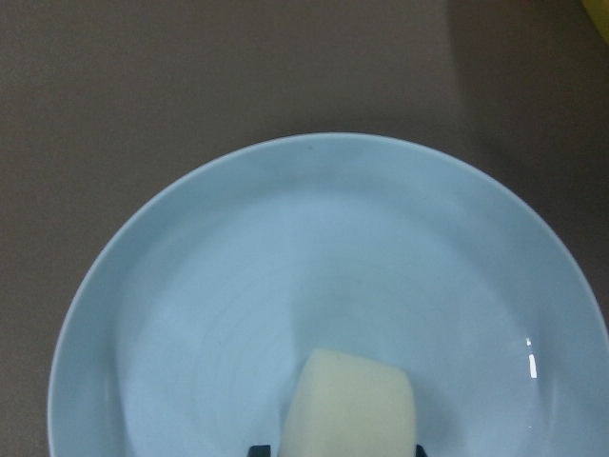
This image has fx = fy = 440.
Prompt: Say the depth of the spot at pixel column 559, row 107. Answer in cm.
Response: 16.1 cm

Prompt: Does the spot at pixel column 222, row 255 sit beyond the 8 cm mark from the camera? Answer yes or no.
Response: Yes

Prompt: What's the z-distance of the spot at pixel column 137, row 306 from the camera? Answer in cm.
Response: 15.3 cm

Prompt: Determine whether the spot at pixel column 256, row 62 is positioned at a distance of less than 6.9 cm from the camera. Answer yes or no.
Response: No

Prompt: 30 cm — is the spot at pixel column 107, row 229 closer than that to the camera? Answer yes or no.
Response: Yes

Prompt: Determine whether the spot at pixel column 166, row 412 is located at a distance greater than 11 cm from the camera. Answer yes or no.
Response: Yes

